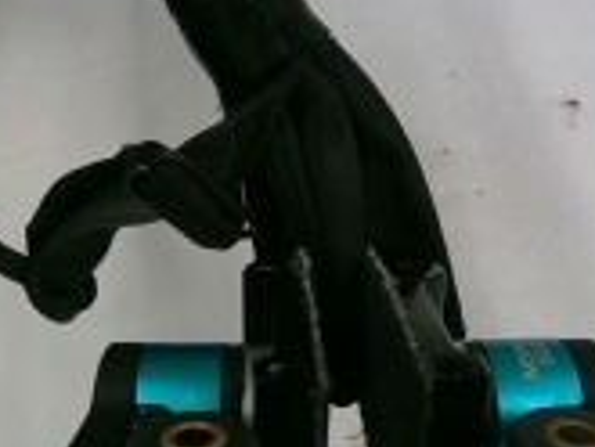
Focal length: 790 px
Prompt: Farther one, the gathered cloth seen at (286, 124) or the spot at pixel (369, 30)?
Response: The farther one is the spot at pixel (369, 30).

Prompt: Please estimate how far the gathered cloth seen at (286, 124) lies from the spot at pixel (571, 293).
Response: Best guess: 0.182 m.

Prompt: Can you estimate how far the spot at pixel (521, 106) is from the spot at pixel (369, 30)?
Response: Close to 0.068 m.

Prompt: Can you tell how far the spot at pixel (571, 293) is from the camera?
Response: Looks like 0.247 m.

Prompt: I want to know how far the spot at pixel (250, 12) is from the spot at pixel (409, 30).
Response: roughly 0.240 m

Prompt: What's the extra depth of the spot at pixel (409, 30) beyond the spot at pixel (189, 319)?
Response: Depth difference is 0.065 m.

